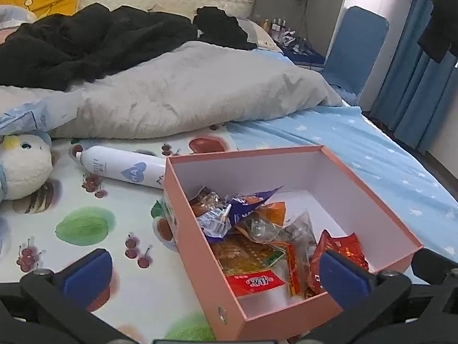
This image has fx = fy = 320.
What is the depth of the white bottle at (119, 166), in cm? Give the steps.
Physical size ≈ 5.6 cm
Edge pixels: (117, 178), (123, 150)
Size in pixels = √((123 − 117)² + (178 − 150)²) = 29 px
Depth = focal length × physical size / size in pixels = 320 × 5.6 / 29 = 61.8 cm
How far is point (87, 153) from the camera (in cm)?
60.2
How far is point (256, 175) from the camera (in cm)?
62.4
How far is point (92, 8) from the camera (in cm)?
88.2
